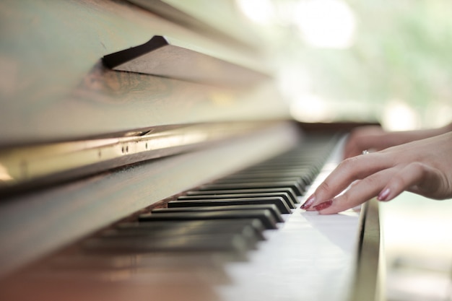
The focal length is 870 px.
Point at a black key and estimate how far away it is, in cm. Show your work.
Location: (170, 244)
Opposite edges: (82, 245), (247, 242)
Size in pixels = √((247 − 82)² + (245 − 242)²) = 165 px
Physical size ≈ 9.0 cm
Depth = focal length × physical size ÷ size in pixels = 870 × 9.0 ÷ 165 = 47.5 cm
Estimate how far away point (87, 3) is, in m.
0.57
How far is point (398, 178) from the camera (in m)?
0.61
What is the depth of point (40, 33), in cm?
51.4
